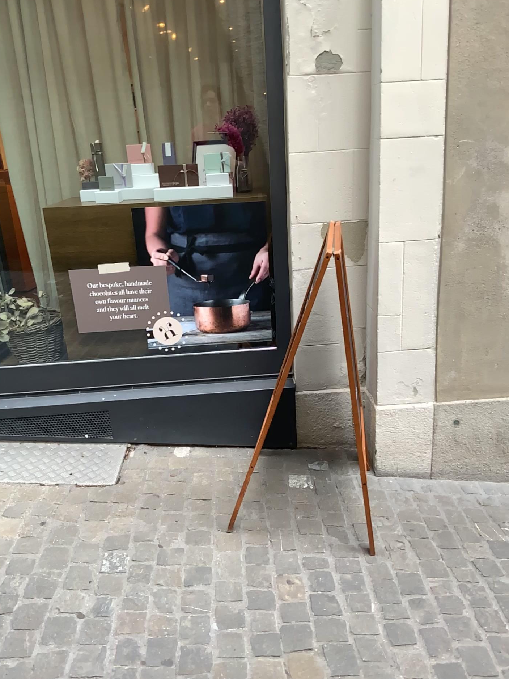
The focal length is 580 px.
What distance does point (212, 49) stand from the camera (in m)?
2.87

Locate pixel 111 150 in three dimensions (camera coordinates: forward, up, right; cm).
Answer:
(307, 101, -76)

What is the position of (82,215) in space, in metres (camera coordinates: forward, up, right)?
(2.61, 0.56, -0.78)

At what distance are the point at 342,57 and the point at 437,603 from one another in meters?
2.08

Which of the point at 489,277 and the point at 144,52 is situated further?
the point at 144,52

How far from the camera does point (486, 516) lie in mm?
2459

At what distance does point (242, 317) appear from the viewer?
272cm

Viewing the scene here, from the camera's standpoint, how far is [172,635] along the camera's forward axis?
180 cm

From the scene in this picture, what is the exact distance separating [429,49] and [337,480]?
1822 mm

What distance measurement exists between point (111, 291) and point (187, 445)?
2.72 feet

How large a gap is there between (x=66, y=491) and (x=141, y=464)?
36cm

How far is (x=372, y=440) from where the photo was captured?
8.63ft

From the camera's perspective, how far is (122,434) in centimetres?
278

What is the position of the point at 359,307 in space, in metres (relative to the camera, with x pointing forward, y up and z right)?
(2.48, 0.14, 0.45)

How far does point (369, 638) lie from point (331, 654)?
15cm

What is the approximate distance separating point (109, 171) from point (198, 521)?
5.74 ft

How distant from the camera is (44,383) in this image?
2.74 m

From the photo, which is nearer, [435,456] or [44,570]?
[44,570]

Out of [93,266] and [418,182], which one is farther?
[93,266]

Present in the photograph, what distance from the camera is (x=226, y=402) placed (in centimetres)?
279

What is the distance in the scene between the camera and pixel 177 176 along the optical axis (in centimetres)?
281

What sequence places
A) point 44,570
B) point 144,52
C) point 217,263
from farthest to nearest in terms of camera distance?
point 144,52
point 217,263
point 44,570

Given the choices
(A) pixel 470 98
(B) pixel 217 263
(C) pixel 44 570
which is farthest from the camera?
(B) pixel 217 263
